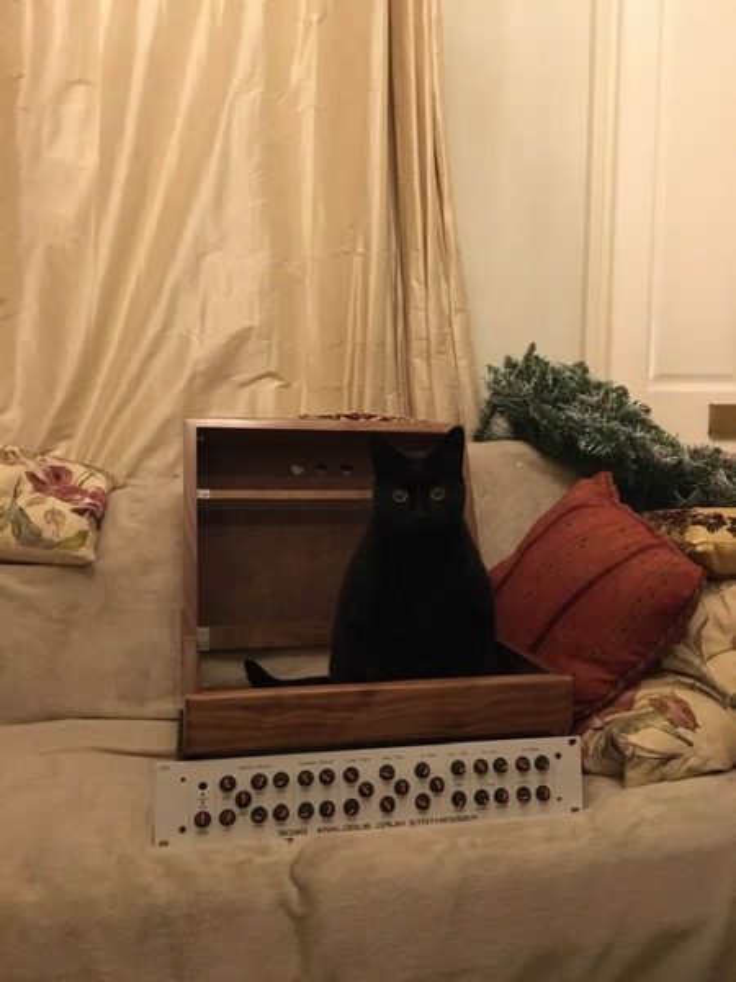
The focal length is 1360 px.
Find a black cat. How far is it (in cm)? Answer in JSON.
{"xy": [412, 580], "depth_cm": 161.2}
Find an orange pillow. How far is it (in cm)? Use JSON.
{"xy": [596, 593], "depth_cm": 168.3}
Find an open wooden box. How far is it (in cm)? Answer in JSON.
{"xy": [291, 596], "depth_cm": 192.9}
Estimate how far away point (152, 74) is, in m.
2.023
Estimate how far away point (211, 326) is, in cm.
206.9
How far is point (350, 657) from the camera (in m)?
1.617
